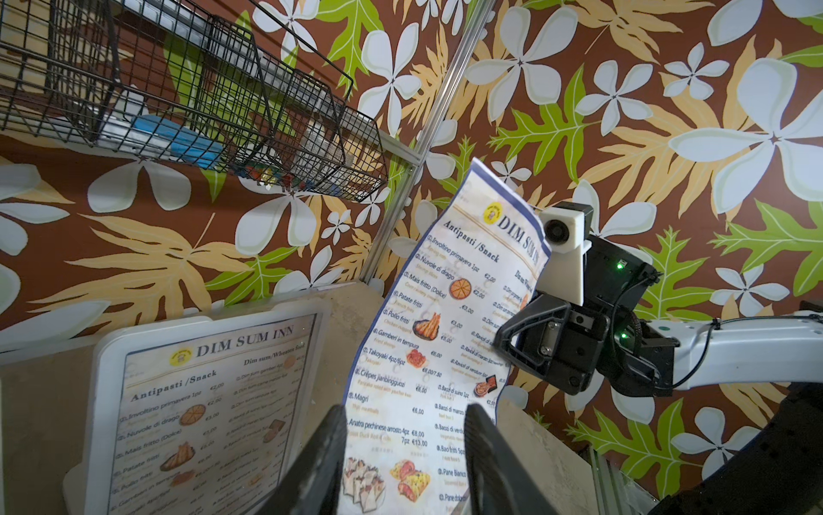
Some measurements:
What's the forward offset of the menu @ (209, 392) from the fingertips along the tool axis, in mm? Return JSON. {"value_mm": 87}
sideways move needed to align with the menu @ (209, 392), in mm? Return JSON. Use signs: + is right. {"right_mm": -150}
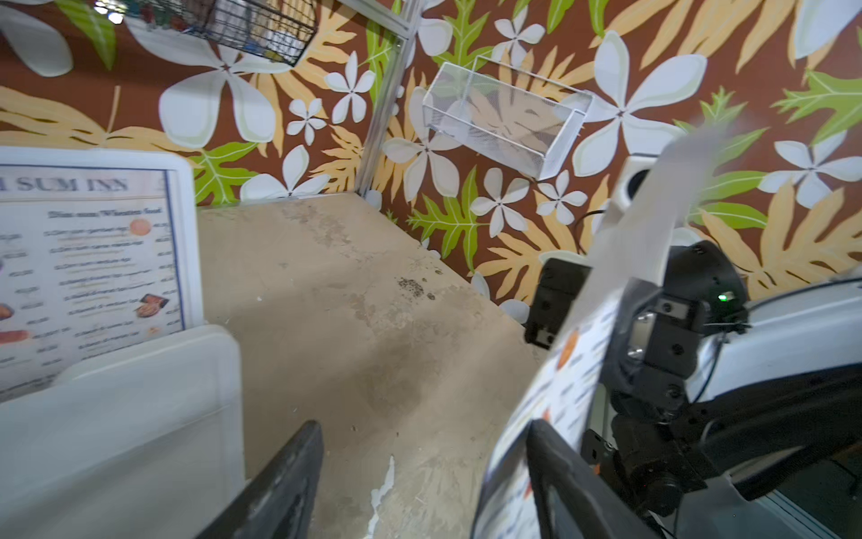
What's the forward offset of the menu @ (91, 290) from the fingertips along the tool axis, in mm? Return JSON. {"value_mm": 139}
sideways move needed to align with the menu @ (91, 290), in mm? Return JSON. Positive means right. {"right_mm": -263}
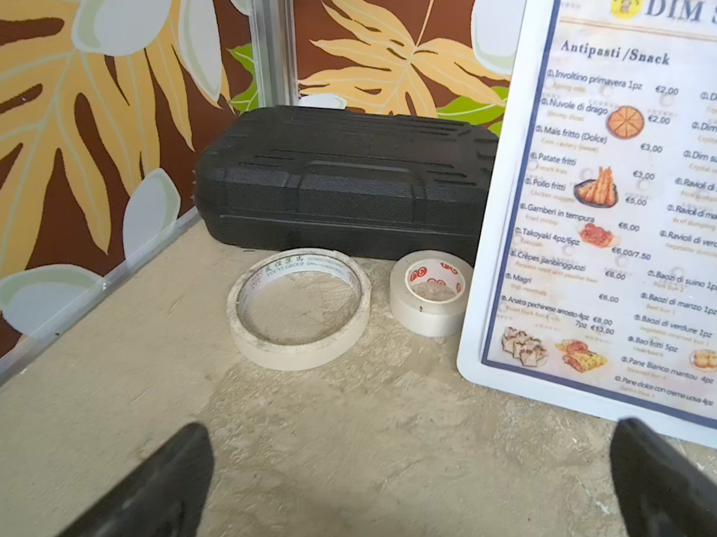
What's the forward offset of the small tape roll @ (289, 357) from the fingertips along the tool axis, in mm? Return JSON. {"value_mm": 115}
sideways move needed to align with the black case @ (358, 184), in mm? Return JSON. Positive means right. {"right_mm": -40}
